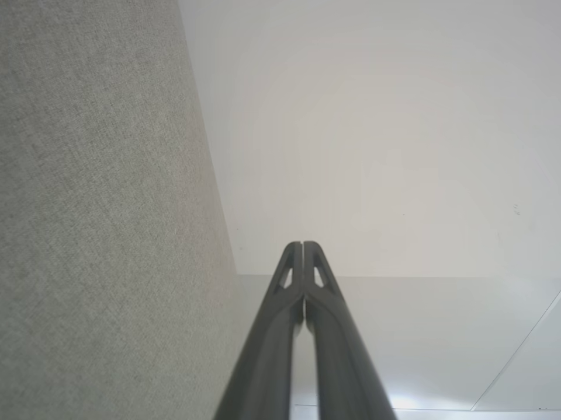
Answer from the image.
Q: camera distance: point (160,175) less than point (112,250)? True or false?
A: False.
Q: depth from camera for point (75,212)
Use inches.
A: 6.6 inches.
Q: Please tell me the depth of point (128,86) as seen from the camera. Use inches.
A: 8.7 inches.
Q: camera to point (1,23) distance pls
Use inches.
A: 5.1 inches.
Q: I'd like the distance from the camera to point (26,174). Use inches.
A: 5.6 inches.
